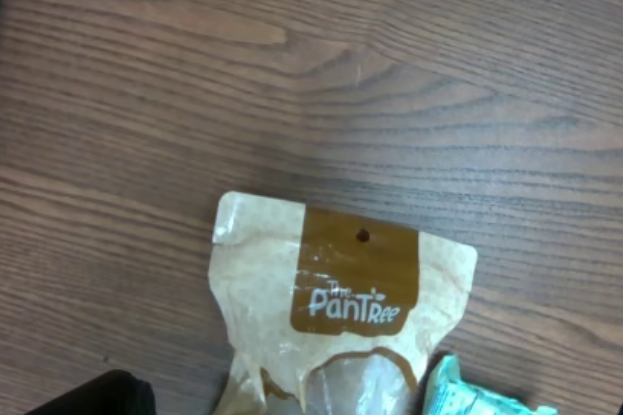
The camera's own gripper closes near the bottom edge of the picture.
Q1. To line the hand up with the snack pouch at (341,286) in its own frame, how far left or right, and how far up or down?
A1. The alignment correction needed for the snack pouch at (341,286) in gripper coordinates is 2.0 centimeters to the left and 6.6 centimeters down.

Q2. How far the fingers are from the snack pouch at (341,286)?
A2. Distance from the claw tips to the snack pouch at (341,286) is estimated at 15.8 centimeters.

